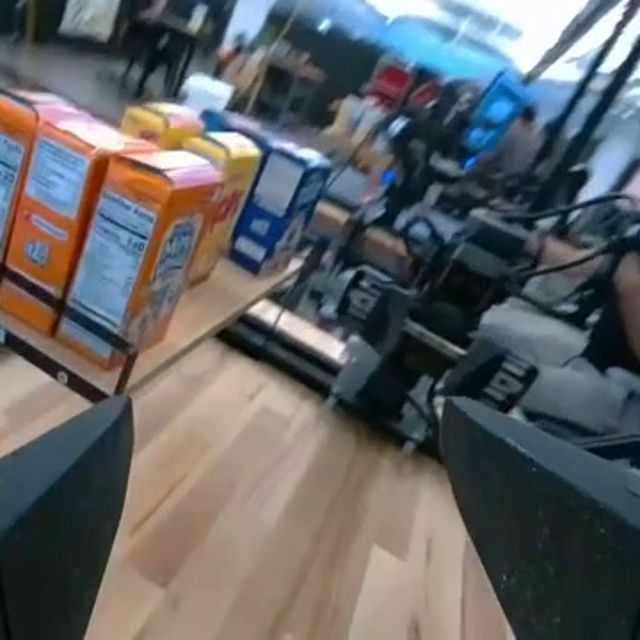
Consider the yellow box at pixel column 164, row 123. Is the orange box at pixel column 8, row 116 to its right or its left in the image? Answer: left
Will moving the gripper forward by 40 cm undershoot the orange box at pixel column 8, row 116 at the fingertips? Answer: No.
